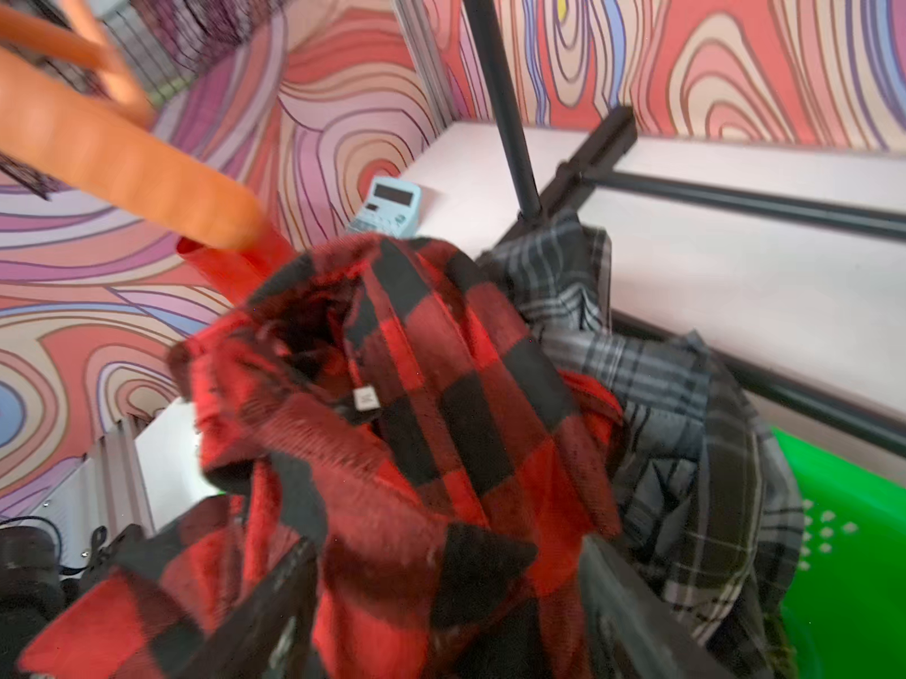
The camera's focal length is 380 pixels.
Query: Distance between end-effector fingertips and the green plastic basket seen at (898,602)?
[a] 4.6 inches
[b] 7.7 inches
[c] 12.9 inches
[d] 2.8 inches
Result: [b] 7.7 inches
Query: Would lining up on the grey plaid shirt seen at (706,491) mean heading right?
[a] Yes
[b] No
Result: [a] Yes
Query: Please estimate how far the grey plaid shirt lies ahead of the gripper tips along its pointing axis.
[a] 1.7 inches
[b] 3.7 inches
Result: [a] 1.7 inches
